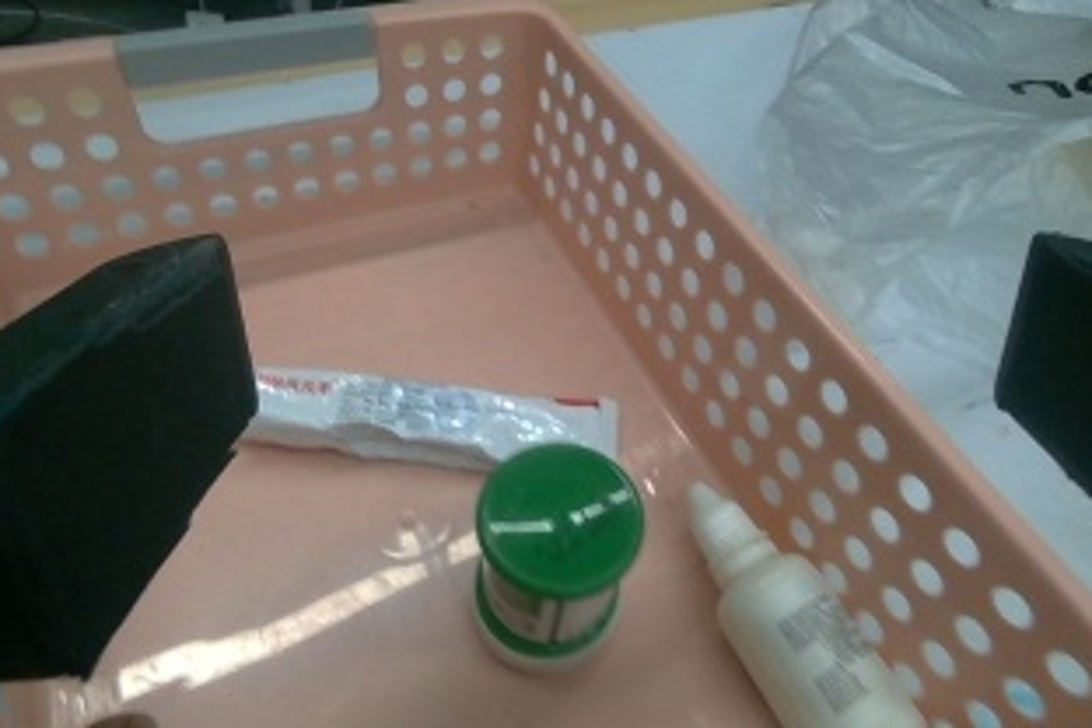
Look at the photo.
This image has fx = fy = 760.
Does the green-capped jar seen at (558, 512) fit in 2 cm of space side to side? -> no
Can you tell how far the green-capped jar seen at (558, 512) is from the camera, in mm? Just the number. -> 176
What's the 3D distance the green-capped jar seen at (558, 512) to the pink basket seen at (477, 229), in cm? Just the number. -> 16.3
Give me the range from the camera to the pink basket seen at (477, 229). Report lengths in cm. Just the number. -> 31.3
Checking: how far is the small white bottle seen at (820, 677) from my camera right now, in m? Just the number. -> 0.185
